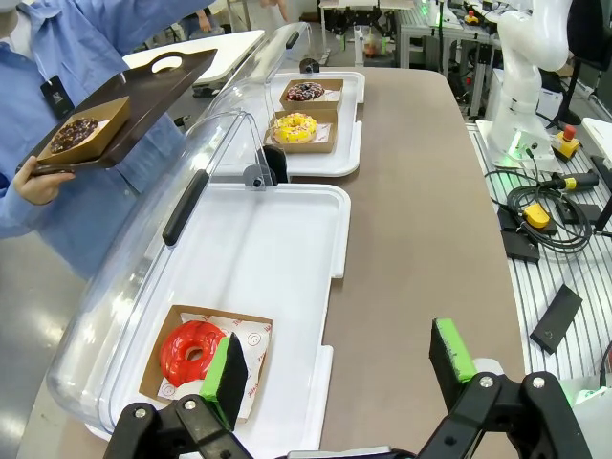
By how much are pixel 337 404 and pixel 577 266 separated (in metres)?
0.722

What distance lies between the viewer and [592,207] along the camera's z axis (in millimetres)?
750

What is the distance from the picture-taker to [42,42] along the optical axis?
16.47 inches

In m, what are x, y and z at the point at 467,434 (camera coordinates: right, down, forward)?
(0.041, 0.049, 0.069)

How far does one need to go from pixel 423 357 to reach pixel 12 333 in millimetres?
1977

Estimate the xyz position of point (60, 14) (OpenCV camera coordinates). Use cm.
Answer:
(-43.3, -40.3, 42.6)

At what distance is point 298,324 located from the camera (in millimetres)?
428

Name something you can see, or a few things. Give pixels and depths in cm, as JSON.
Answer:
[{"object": "red donut", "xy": [192, 353], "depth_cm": 39.1}]

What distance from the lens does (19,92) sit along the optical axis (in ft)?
1.381

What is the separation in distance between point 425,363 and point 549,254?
55.6 centimetres

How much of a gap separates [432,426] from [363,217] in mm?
343

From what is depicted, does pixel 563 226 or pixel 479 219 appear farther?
pixel 563 226

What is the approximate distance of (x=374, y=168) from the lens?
0.662 metres

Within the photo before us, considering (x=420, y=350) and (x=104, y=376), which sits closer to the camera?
(x=104, y=376)

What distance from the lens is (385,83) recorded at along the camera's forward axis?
37.78 inches

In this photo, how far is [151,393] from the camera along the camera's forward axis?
359 millimetres

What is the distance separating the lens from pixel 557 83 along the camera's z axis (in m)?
1.769

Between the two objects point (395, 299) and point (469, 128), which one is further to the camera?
point (469, 128)
